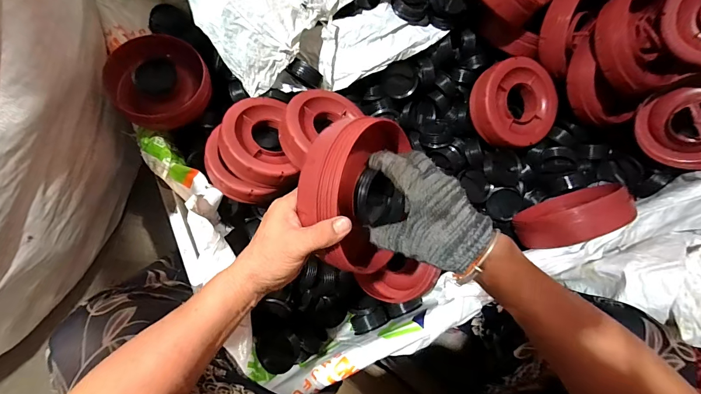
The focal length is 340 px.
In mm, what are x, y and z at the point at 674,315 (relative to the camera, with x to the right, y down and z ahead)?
(405, 148, 426)

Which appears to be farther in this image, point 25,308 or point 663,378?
point 25,308

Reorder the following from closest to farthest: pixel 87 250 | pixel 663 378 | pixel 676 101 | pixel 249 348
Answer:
1. pixel 663 378
2. pixel 249 348
3. pixel 676 101
4. pixel 87 250

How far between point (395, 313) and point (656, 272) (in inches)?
14.99

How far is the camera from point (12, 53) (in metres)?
0.387

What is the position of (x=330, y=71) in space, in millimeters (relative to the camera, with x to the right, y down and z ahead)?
(-38, -235, 638)

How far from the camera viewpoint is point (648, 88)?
0.586 metres

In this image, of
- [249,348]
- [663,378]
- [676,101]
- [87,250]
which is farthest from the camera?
[87,250]

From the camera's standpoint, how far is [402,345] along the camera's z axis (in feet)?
1.676

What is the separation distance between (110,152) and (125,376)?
500 mm

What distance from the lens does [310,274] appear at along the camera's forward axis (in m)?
0.619

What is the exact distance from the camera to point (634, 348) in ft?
0.879

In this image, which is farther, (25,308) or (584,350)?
(25,308)

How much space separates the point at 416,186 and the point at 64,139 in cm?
53.8

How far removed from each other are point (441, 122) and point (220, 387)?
23.38 inches

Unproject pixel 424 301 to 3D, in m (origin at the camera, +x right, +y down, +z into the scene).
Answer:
(0.143, 0.200, 0.655)

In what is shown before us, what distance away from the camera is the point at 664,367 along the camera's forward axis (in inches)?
10.32

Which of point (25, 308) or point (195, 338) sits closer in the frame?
point (195, 338)

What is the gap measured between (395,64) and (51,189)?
0.611 m

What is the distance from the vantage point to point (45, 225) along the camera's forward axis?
1.703 feet

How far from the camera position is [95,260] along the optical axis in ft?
2.554

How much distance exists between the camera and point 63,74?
0.462m

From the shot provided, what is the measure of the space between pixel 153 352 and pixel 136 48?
1.795 feet
